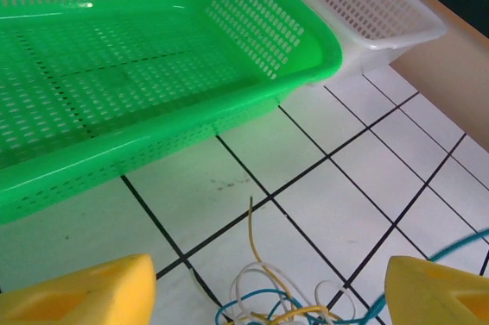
Question: What translation, sideways and vertical only, points the jaws at the green basket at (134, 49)?
a: left by 0.141 m, up by 0.006 m
b: right by 0.141 m, up by 0.006 m
Answer: a

Question: Along the direction of approach, how far does the green basket lie ahead of the tips?
a: 0.298 m
b: 0.421 m
Answer: a

